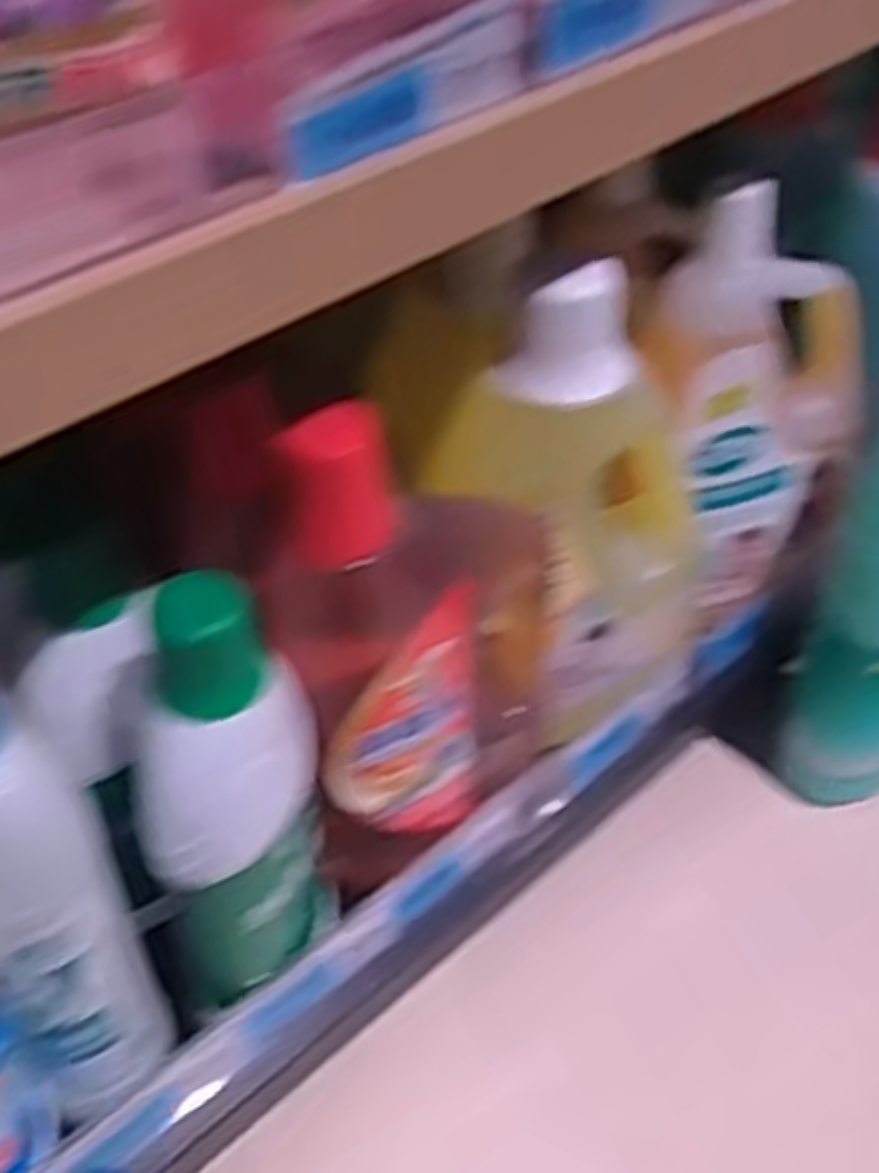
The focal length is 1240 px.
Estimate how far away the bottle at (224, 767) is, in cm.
52.8
